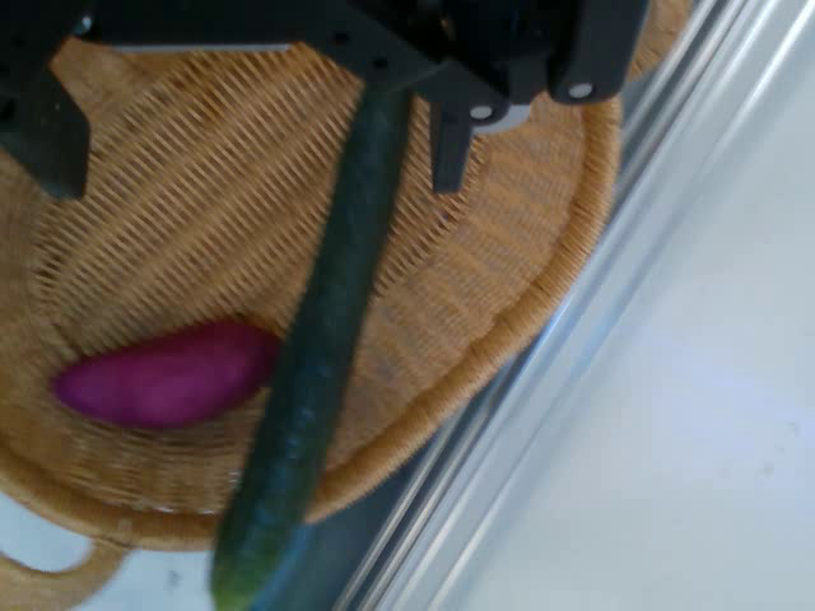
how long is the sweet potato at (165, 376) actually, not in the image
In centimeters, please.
10.5 centimeters.
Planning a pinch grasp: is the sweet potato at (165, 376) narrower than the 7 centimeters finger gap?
Yep.
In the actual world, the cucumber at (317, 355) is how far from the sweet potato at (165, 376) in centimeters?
7.8 centimeters.
